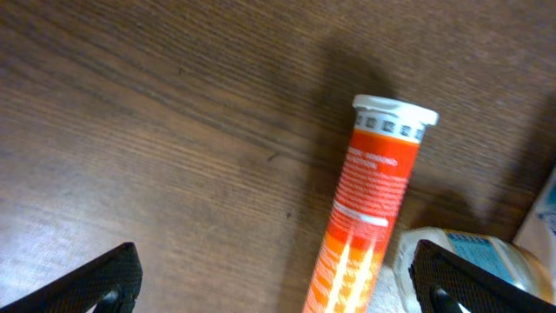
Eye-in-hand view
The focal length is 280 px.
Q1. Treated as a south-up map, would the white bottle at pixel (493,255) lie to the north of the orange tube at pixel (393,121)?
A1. yes

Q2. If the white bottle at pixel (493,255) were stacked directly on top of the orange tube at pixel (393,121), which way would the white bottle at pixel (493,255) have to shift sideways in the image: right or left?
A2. left

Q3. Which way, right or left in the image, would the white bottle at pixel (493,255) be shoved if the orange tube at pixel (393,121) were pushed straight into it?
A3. right

